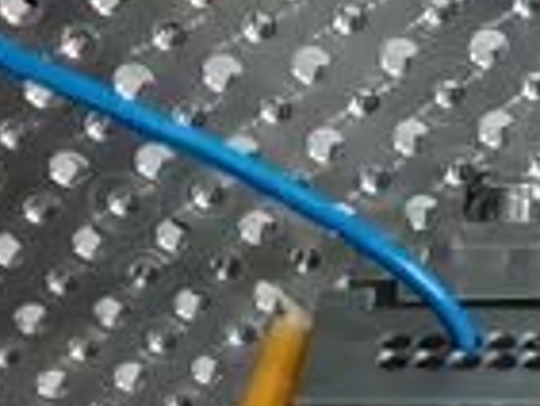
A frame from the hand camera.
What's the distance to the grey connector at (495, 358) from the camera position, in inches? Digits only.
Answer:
4.6
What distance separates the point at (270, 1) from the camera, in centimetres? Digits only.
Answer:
25.5
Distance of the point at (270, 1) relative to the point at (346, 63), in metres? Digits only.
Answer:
0.021
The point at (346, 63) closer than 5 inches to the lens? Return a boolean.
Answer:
False
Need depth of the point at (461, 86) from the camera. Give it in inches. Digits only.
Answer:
10.2
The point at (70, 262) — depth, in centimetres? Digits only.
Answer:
29.5
